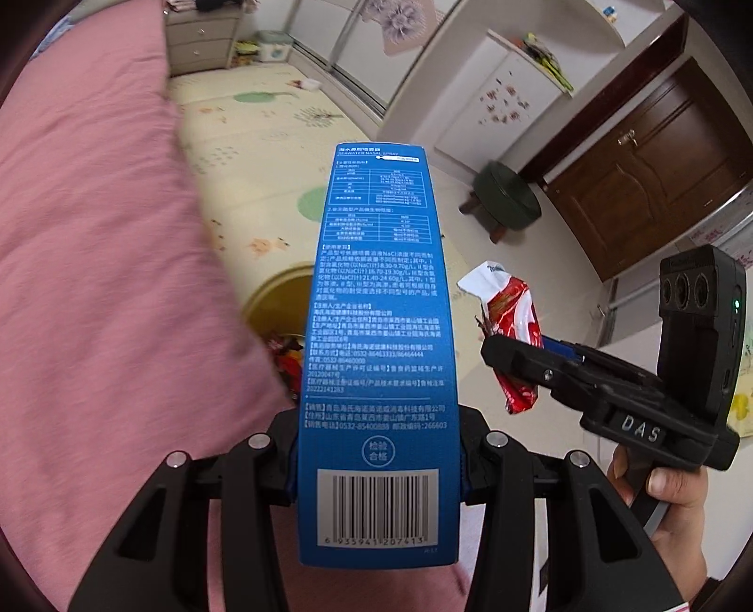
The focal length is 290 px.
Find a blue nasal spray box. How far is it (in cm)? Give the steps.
Pixel: (377, 339)
Opposite edges: (304, 356), (454, 355)
Apparent size = √((454 - 304)² + (356 - 355)²) = 150 px
Physical size ≈ 4.3 cm
Distance = focal length × physical size / apparent size = 290 × 4.3 / 150 = 8.3 cm
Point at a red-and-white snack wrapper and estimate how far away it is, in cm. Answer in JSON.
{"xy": [511, 325], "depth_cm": 14.0}
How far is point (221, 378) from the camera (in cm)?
11.1
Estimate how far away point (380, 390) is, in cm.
7.7
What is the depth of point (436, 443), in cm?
7.2
